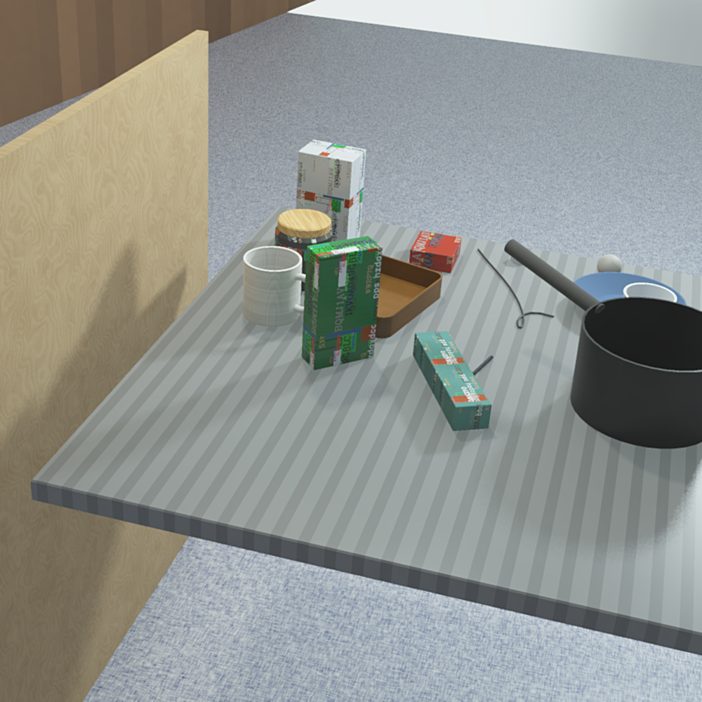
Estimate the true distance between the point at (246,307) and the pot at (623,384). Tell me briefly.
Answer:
Straight line: 0.56 meters.
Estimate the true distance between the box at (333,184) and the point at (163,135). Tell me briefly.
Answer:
Straight line: 0.29 meters.
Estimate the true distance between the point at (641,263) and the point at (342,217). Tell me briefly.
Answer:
Straight line: 2.06 meters.
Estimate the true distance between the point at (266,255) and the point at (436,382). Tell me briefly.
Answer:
Straight line: 0.35 meters.
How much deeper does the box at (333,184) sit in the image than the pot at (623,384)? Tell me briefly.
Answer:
0.40 meters behind.
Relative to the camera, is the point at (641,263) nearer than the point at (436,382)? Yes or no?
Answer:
no
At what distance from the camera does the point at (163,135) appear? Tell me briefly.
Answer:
1.84 meters from the camera.
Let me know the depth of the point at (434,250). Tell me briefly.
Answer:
Roughly 1.85 meters.
